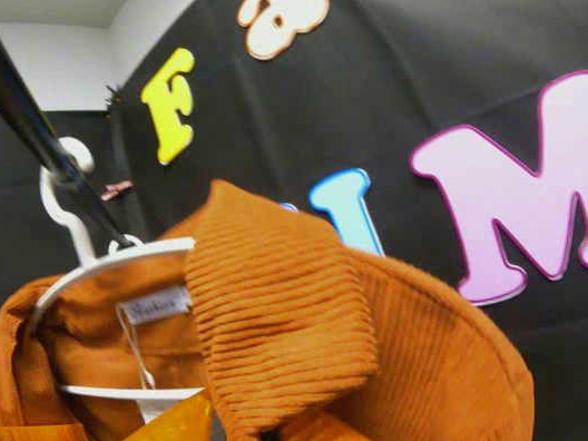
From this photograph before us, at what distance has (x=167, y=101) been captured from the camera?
891 mm

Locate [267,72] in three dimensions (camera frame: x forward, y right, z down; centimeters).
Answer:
(67.0, -4.4, -34.2)

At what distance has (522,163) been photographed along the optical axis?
40.8 centimetres

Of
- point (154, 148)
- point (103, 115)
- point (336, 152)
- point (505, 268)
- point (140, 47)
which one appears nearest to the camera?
point (505, 268)

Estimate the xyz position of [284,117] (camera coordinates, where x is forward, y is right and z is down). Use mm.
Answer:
(654, -14, -223)

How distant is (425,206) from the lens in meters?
0.502

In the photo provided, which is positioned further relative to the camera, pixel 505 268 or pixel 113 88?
pixel 113 88

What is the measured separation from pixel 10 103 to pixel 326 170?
53.5 centimetres

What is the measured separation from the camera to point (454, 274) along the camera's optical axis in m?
0.480

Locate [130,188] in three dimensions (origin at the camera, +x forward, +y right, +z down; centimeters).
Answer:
(102.1, -50.6, -11.4)

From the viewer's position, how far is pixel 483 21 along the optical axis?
1.338 feet

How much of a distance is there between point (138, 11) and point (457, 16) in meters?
1.962

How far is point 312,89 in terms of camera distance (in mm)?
610

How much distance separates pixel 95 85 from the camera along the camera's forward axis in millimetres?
1673

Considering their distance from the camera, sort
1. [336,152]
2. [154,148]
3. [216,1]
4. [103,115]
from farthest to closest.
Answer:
[103,115] > [154,148] > [216,1] > [336,152]

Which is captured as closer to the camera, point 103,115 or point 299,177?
point 299,177

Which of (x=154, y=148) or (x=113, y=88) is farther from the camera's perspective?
(x=113, y=88)

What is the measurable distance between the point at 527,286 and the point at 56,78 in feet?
7.349

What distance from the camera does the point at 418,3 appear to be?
0.468 metres

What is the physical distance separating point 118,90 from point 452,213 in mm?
1154

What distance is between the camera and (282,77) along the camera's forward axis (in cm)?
65.0

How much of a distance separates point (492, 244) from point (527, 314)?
0.130 meters

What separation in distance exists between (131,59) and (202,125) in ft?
4.405
